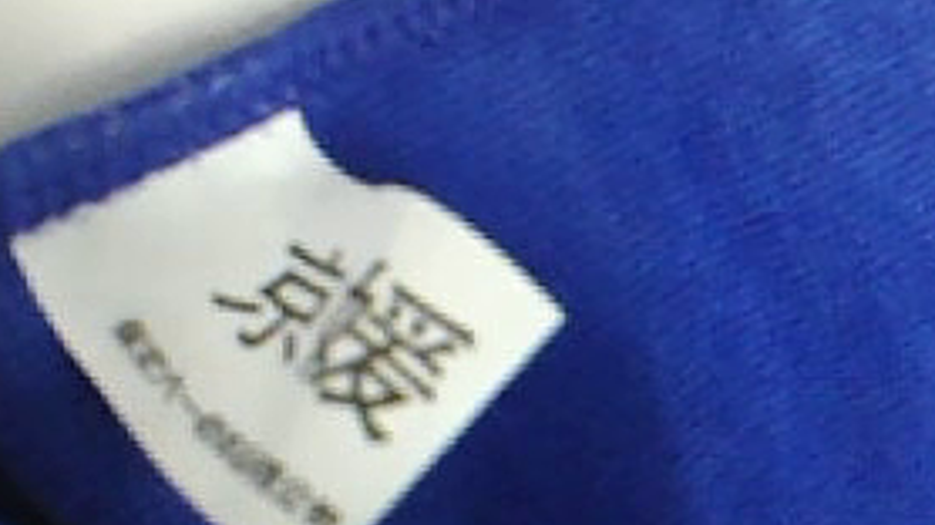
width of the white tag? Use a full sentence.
For the white tag, the width is 2.9 centimetres.
